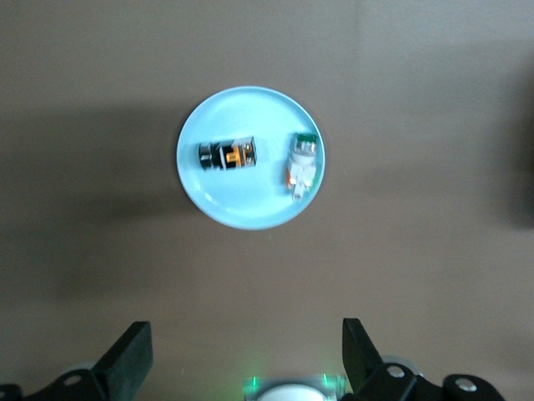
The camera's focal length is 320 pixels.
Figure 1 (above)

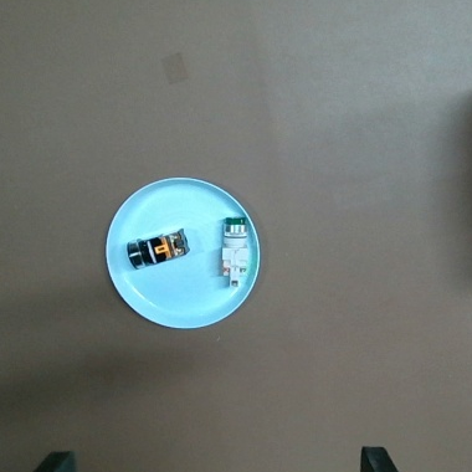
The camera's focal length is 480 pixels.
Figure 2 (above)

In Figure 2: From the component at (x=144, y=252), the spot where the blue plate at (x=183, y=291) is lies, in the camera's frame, 40 millimeters right, 46 millimeters down and 38 millimeters forward.
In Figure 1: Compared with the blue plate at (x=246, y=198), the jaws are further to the right in the image.
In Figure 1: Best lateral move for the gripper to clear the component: right.
